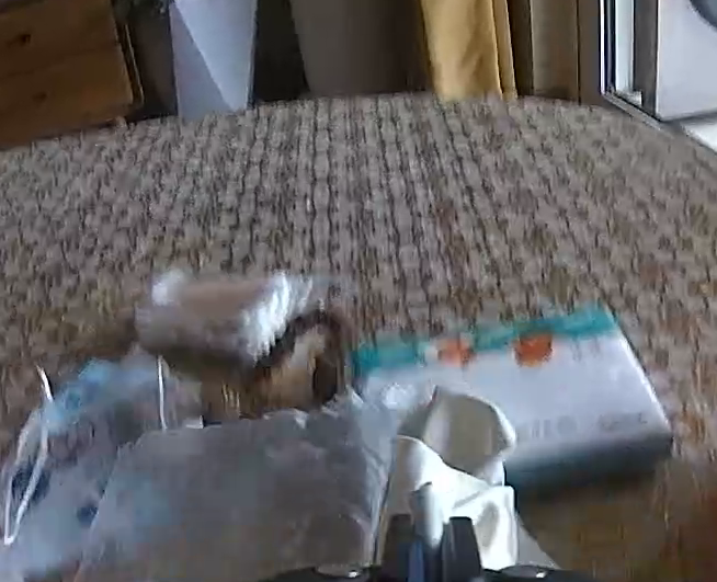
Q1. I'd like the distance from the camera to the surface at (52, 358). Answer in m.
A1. The depth is 0.414 m.

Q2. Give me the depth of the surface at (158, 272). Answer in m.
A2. I'd say 0.471 m.

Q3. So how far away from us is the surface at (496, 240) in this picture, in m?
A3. It's about 0.447 m away.

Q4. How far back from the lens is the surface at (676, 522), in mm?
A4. Close to 268 mm.

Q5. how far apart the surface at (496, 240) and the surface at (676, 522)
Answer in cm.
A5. Looks like 21.3 cm.

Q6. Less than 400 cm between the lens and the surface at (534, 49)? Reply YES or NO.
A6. YES

